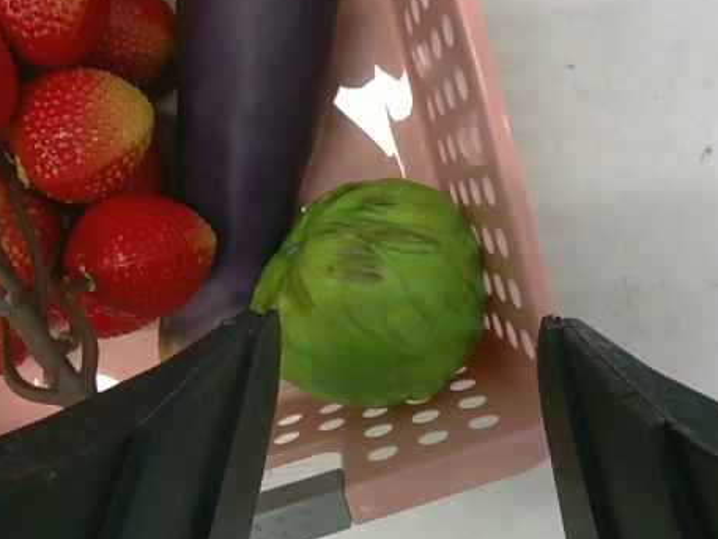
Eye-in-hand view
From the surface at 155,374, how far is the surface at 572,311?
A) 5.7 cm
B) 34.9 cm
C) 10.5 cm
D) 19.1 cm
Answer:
D) 19.1 cm
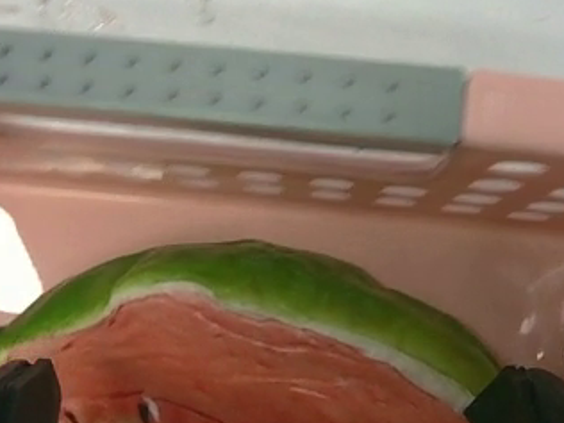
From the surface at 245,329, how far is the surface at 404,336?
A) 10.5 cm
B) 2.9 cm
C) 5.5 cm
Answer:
B) 2.9 cm
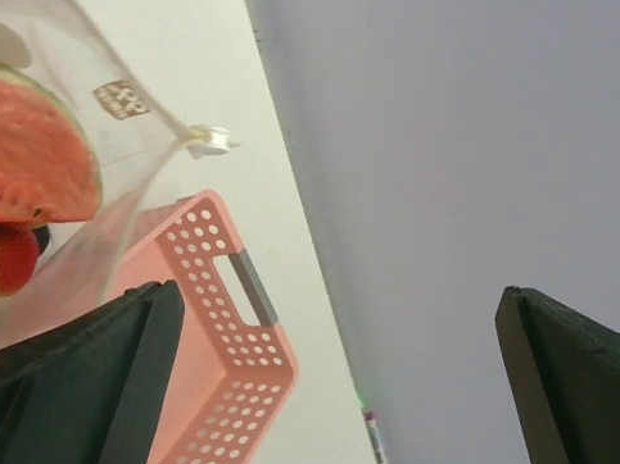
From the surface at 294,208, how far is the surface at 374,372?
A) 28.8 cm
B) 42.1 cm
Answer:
A) 28.8 cm
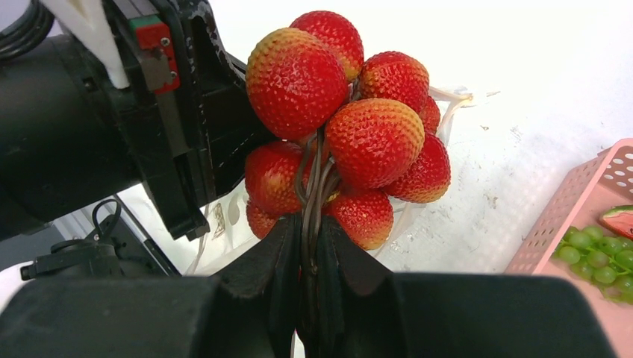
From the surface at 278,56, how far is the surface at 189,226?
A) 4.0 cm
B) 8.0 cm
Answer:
B) 8.0 cm
